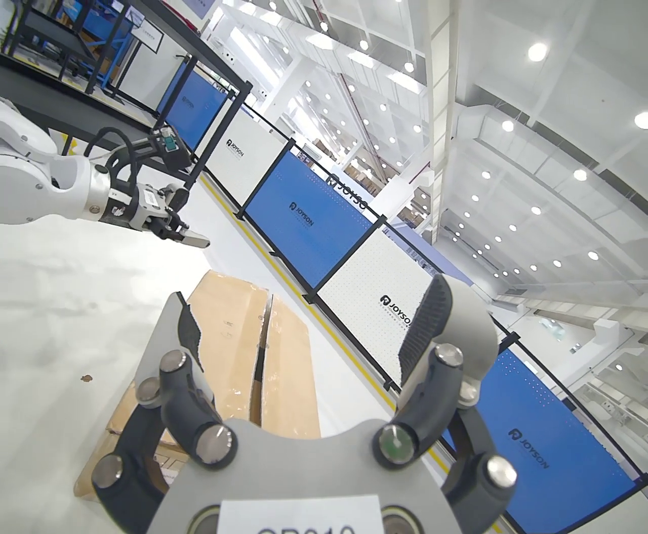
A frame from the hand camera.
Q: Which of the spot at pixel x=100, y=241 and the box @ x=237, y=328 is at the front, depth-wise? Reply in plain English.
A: Between the spot at pixel x=100, y=241 and the box @ x=237, y=328, the lens is nearest to the box @ x=237, y=328.
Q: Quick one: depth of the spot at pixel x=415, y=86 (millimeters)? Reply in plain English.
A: In this image, the depth of the spot at pixel x=415, y=86 is roughly 5099 mm.
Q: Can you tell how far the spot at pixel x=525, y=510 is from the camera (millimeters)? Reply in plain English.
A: The distance from the camera to the spot at pixel x=525, y=510 is 1757 mm.
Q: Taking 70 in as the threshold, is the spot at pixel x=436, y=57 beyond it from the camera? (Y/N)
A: Y
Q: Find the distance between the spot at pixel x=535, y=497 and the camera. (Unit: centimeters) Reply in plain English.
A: Seen from the camera, the spot at pixel x=535, y=497 lies at a depth of 174.0 cm.
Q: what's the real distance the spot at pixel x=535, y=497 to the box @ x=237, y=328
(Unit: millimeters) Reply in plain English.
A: The vector from the spot at pixel x=535, y=497 to the box @ x=237, y=328 has a length of 2906 mm.
